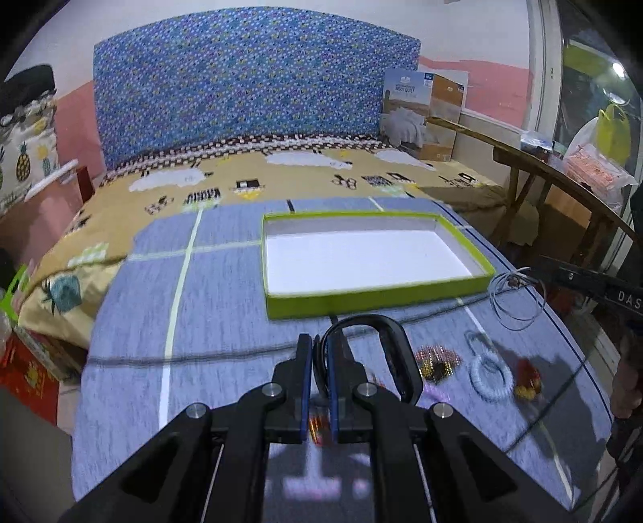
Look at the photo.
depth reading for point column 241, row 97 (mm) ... 999
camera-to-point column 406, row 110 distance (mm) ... 1083
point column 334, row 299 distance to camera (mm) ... 220
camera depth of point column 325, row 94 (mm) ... 1133
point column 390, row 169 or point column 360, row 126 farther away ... point column 360, row 126
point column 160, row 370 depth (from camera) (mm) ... 169
